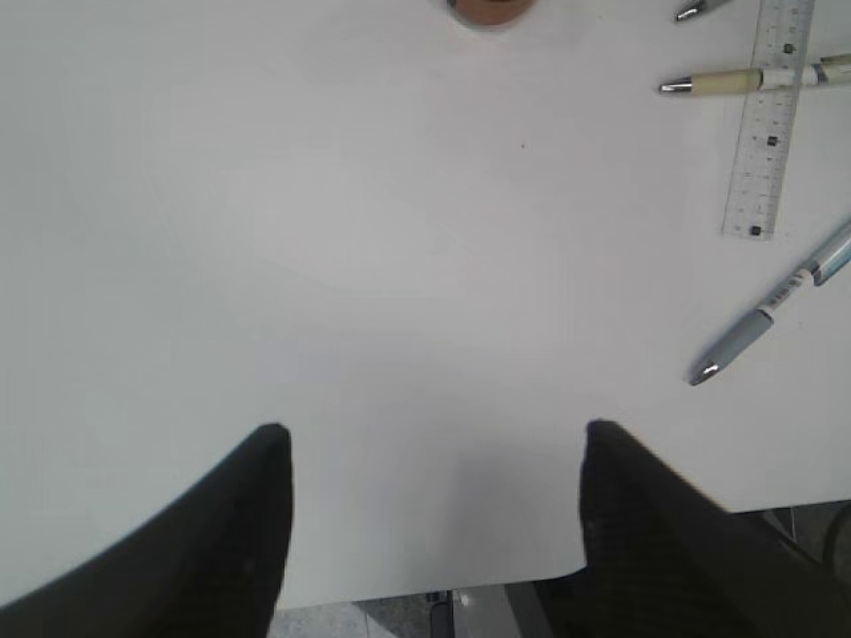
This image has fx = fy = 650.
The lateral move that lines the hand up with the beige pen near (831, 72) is 219 mm to the right.
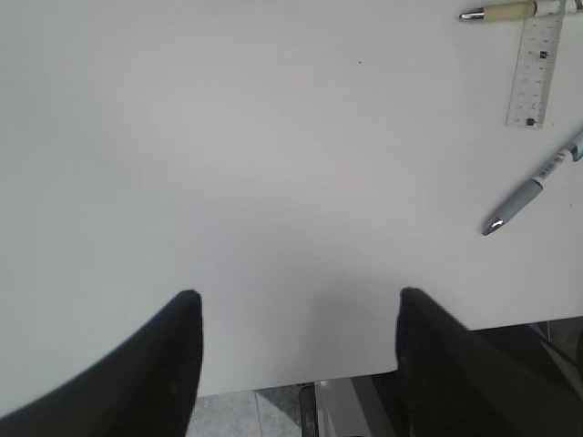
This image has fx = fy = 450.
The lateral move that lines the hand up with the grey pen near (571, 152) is 209 mm to the right.
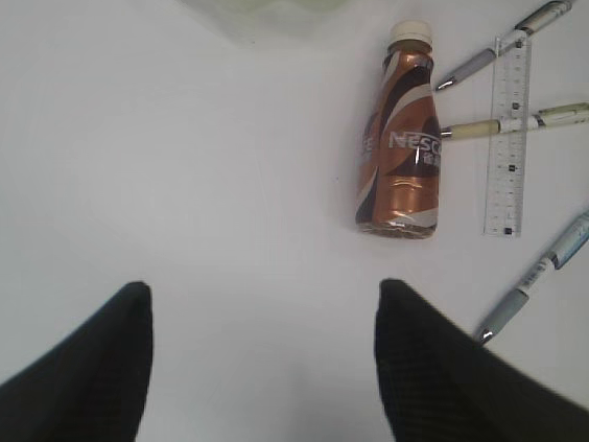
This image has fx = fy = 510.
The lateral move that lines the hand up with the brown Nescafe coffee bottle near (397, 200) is 93 mm to the right.
